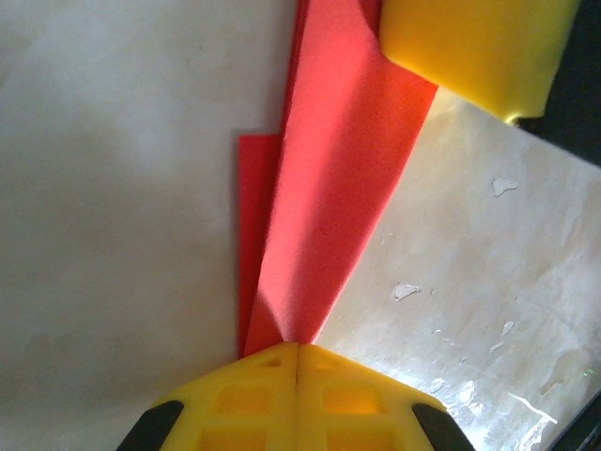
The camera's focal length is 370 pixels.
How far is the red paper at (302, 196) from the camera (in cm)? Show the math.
Actual size ≈ 7.4 cm
Opposite edges: (239, 341), (378, 26)
Size in the image = sqrt((378 - 239)^2 + (341 - 26)^2) = 344 px
Distance = focal length * actual size / size in the image = 370 * 7.4 / 344 = 8.0 cm
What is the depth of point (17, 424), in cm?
6.3
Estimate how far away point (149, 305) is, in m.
0.070
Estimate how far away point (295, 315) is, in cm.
8.8
